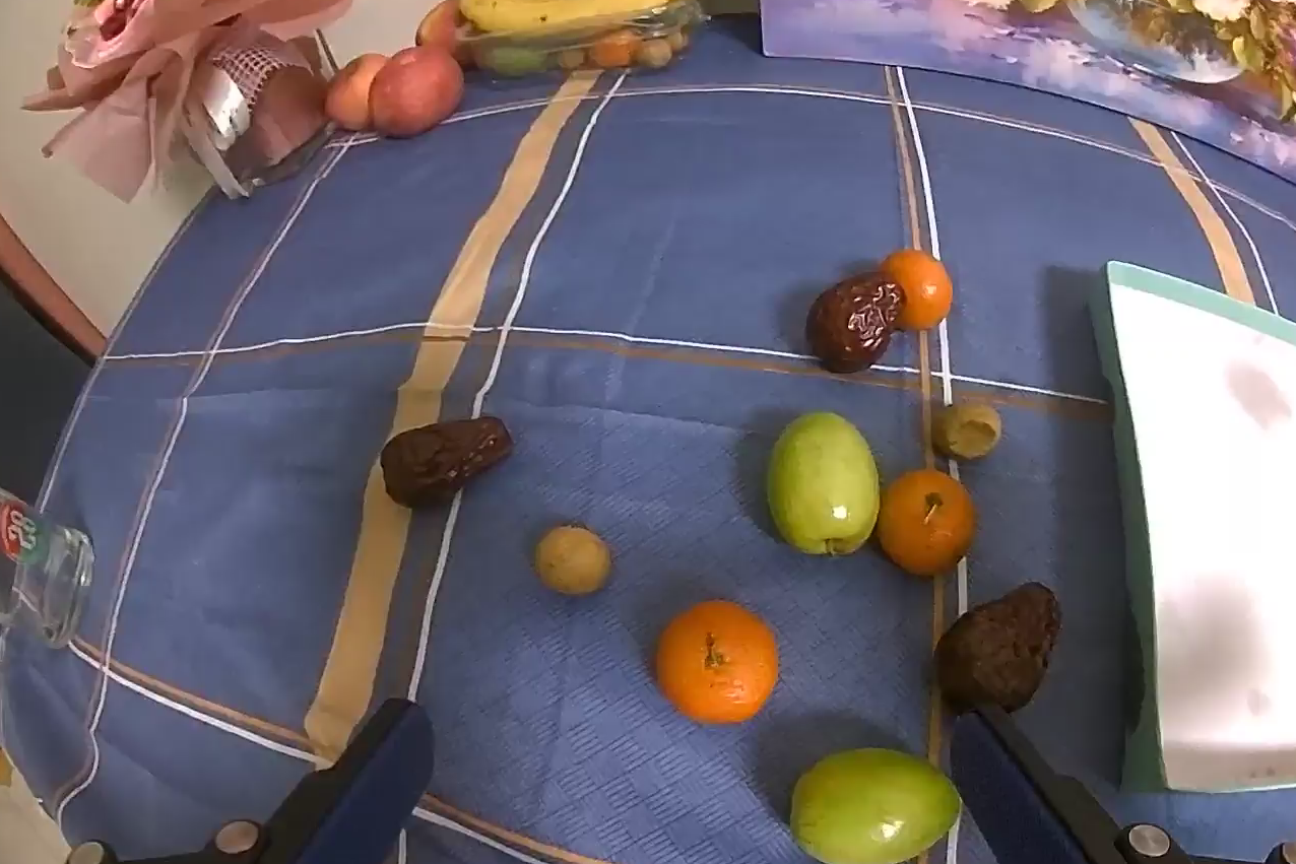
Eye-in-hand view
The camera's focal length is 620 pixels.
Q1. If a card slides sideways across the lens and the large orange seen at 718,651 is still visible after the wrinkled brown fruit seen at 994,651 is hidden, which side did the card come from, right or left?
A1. right

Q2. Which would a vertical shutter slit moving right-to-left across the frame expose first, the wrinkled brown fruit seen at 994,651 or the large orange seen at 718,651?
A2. the wrinkled brown fruit

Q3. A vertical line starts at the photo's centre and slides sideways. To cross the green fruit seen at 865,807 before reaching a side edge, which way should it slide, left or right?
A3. right

